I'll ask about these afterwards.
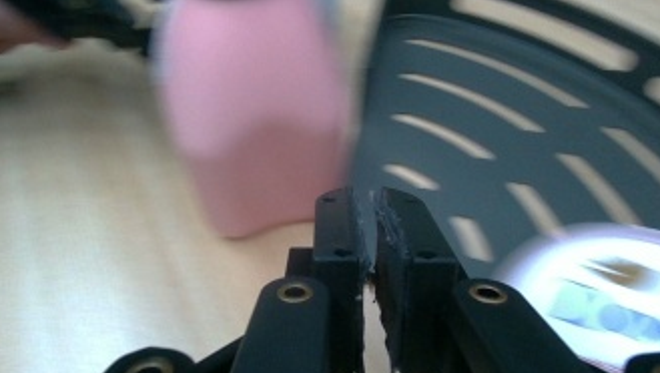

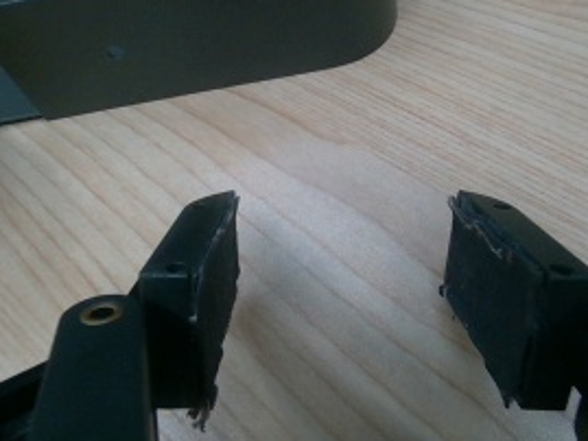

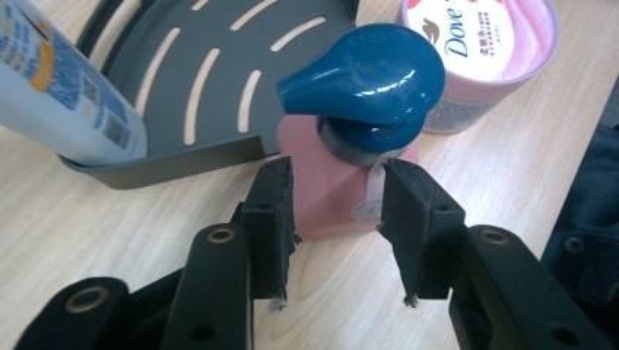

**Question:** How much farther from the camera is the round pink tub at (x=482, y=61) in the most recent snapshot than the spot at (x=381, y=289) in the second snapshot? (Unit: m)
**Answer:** 0.072 m

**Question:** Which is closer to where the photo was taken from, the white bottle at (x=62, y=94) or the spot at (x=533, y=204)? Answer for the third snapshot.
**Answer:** the white bottle at (x=62, y=94)

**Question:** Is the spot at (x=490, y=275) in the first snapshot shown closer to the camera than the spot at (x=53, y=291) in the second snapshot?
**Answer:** nope

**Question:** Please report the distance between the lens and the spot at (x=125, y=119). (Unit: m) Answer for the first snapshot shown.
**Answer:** 0.254 m

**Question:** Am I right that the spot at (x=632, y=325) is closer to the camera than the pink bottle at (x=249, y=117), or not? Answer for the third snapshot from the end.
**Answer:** yep

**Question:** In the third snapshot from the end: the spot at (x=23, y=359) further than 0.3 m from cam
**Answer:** nope

